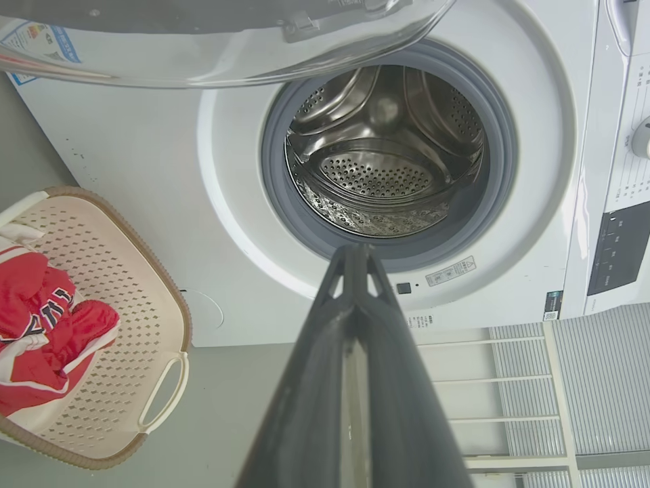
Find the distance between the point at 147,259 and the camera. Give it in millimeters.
506mm
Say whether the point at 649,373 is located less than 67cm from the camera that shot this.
no
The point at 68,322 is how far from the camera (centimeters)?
46.1cm
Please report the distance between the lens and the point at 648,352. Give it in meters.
1.571m
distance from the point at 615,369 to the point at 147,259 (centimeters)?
227.9cm
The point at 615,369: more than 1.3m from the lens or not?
yes
